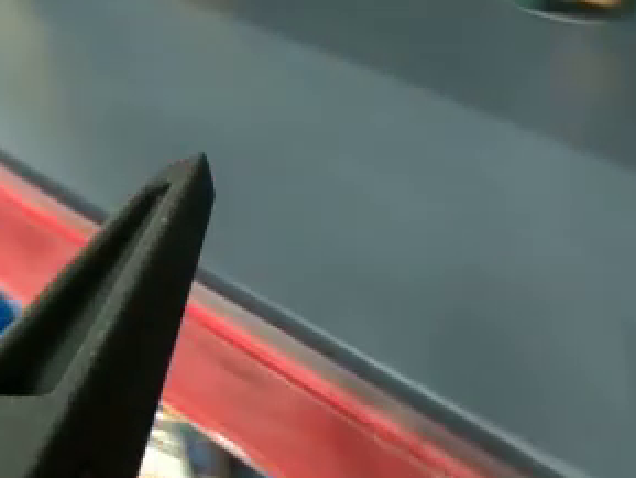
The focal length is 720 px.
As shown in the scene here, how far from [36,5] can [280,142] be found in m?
0.162

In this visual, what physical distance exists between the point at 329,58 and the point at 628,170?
0.131 meters

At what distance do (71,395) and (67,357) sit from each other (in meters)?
0.010

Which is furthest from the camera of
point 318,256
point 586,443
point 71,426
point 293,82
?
point 293,82

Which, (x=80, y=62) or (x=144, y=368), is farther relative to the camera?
(x=80, y=62)

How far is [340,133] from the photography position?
26.7 centimetres

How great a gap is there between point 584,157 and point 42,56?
8.98 inches

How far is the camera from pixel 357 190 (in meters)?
0.245

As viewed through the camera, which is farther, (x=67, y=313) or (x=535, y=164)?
(x=535, y=164)

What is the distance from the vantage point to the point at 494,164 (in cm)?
24.5

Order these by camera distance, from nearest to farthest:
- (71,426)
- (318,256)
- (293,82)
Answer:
(71,426), (318,256), (293,82)

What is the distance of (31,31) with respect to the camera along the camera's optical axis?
1.115 ft

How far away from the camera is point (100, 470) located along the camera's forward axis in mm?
88

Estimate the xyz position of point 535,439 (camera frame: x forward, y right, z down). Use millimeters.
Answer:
(176, 54, 50)

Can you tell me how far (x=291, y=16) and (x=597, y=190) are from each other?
0.542ft

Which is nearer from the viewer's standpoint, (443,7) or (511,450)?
(511,450)

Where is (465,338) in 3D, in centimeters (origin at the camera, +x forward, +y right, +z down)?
(19.9, 4.1, 2.7)

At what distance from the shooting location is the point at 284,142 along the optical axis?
0.267 m

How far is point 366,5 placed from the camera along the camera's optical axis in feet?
1.073

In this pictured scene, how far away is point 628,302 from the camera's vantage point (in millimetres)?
199

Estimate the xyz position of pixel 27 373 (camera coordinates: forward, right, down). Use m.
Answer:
(0.088, -0.032, 0.015)

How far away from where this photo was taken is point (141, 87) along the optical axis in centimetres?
30.1

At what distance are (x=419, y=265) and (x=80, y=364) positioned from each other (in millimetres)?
146
